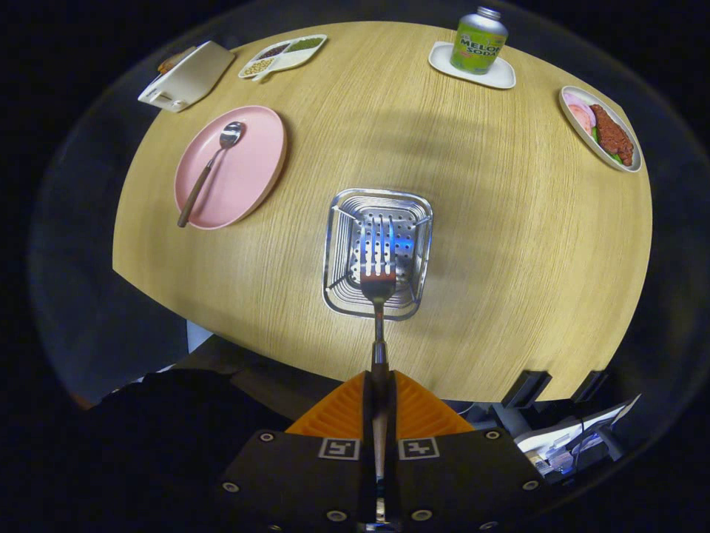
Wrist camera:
> I want to know how far the pink plate seen at column 257, row 175 is from the camera. In mm, please. Number only.
282
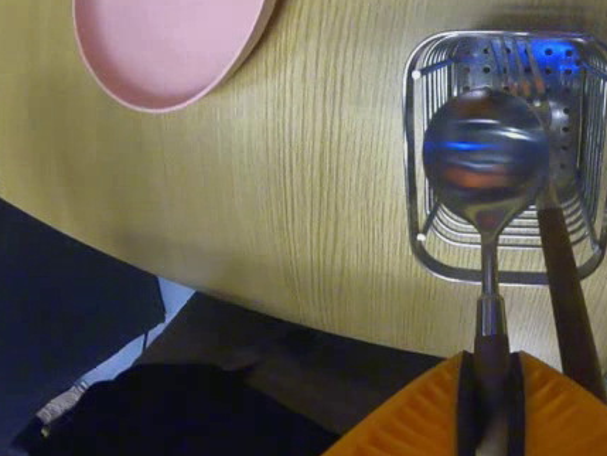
> I want to know how far the spot at column 527, row 288 is from the camera. In mm, please. Number only.
276
